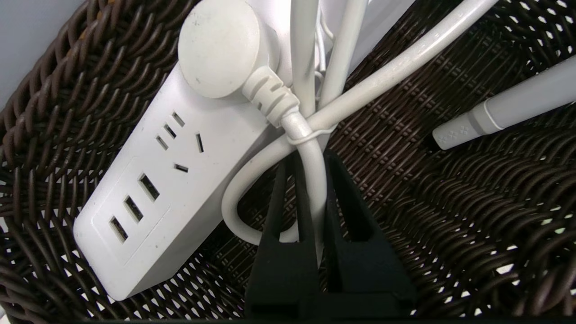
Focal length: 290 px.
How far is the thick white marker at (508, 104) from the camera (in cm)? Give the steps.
True size ≈ 1.5 cm
Opposite edges: (502, 91), (517, 123)
Size in the image = √((517 - 502)² + (123 - 91)²) = 35 px
Distance = focal length × true size / size in the image = 290 × 1.5 / 35 = 12.4 cm
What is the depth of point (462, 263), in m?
0.115
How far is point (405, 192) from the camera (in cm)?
17.9
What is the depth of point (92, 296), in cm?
14.6
